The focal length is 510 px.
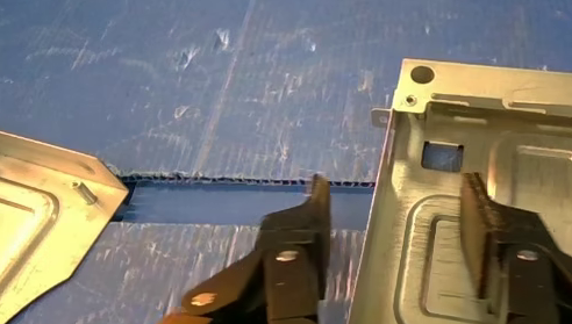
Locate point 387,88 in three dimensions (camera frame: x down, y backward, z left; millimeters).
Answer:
(-35, -242, -49)

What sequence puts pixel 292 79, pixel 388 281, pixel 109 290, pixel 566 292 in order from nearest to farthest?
pixel 566 292, pixel 388 281, pixel 109 290, pixel 292 79

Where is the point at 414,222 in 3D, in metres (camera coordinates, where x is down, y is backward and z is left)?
(0.020, -0.160, -0.042)

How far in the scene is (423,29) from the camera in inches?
10.34

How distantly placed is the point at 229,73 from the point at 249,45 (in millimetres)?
22

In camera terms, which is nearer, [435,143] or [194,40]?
[435,143]

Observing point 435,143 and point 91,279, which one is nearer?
point 435,143

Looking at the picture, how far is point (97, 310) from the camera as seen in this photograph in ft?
0.655

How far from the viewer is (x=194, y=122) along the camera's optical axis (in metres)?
0.250

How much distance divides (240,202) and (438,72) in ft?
0.323

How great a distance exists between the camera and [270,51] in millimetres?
271

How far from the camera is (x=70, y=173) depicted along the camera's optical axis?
0.777 ft

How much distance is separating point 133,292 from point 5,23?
8.12 inches

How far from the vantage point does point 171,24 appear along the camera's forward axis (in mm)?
298

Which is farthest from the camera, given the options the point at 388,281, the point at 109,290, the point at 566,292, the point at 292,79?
the point at 292,79

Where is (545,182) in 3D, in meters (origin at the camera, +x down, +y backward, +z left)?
(0.007, -0.160, -0.087)

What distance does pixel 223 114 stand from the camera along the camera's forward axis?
9.83 inches

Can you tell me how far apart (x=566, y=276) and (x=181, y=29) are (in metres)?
0.250

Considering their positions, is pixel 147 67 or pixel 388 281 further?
pixel 147 67

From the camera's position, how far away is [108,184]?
231 mm

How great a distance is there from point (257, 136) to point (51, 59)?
134mm

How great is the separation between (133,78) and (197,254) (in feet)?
0.375

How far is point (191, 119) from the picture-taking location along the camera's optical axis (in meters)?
0.252
